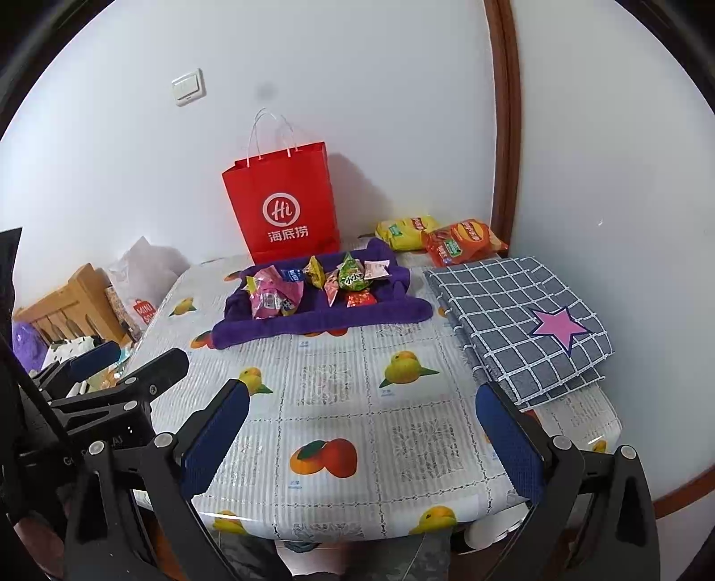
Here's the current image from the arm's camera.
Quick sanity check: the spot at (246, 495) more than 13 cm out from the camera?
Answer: yes
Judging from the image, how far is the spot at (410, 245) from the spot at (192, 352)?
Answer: 54.2 cm
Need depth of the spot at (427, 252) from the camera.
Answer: 65.8 cm
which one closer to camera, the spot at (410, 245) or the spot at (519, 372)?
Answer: the spot at (519, 372)
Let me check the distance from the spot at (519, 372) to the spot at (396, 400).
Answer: 17.1 cm
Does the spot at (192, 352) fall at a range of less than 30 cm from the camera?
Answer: no
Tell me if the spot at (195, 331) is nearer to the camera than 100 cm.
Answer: yes
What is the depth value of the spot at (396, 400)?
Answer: 35.2 cm
